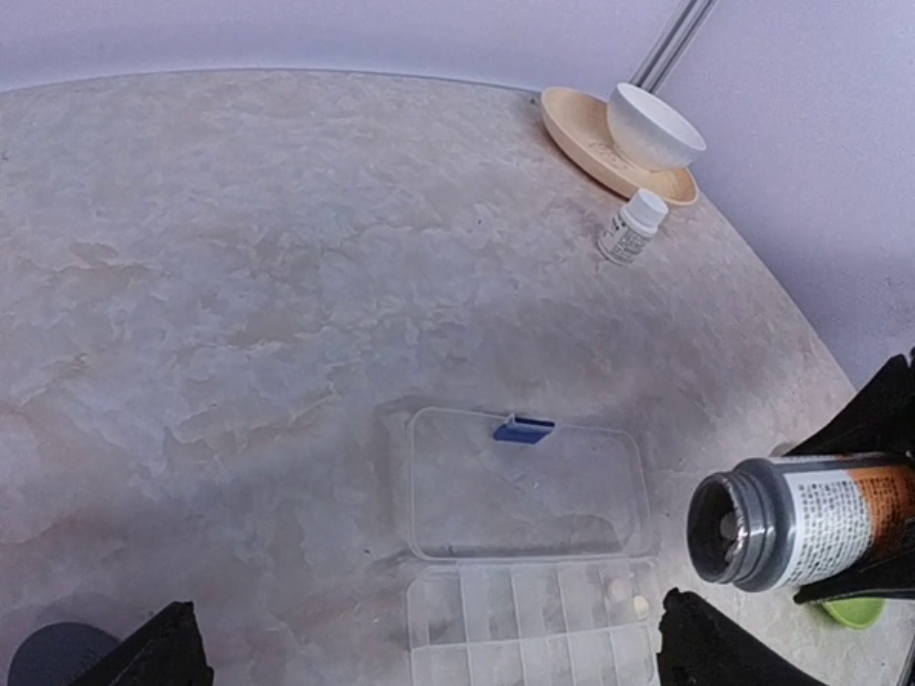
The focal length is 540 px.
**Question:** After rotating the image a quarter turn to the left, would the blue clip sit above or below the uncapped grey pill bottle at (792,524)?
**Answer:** below

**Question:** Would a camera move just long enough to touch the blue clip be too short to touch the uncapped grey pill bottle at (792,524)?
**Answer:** no

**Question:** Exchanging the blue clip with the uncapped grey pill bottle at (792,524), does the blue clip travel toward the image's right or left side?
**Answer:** right

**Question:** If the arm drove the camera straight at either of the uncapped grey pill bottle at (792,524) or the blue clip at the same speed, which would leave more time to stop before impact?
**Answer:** the blue clip

